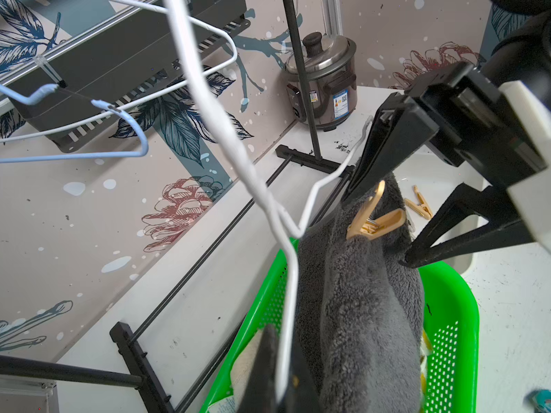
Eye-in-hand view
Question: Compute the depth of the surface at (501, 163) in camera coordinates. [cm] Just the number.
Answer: 12.8

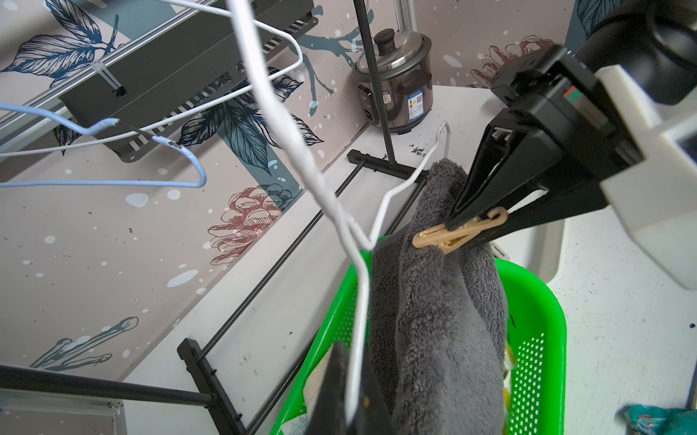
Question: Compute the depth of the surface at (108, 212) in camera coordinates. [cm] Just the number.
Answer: 46.5

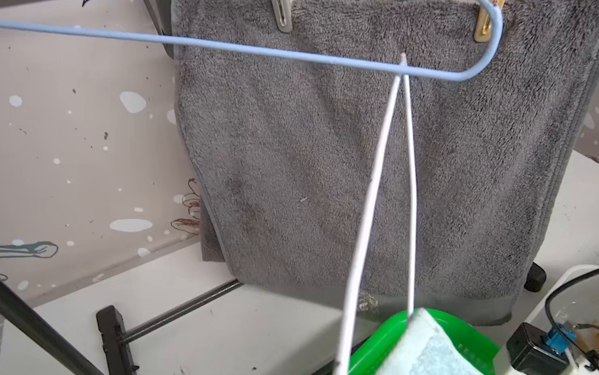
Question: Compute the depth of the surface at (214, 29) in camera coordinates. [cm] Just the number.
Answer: 31.6

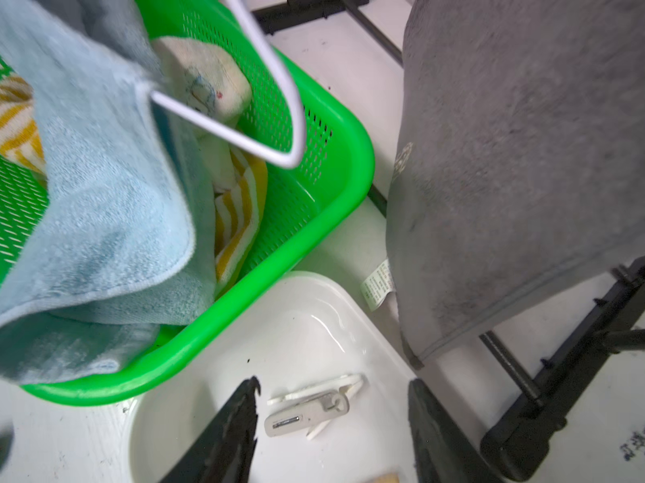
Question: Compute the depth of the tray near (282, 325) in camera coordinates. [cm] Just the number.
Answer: 25.0

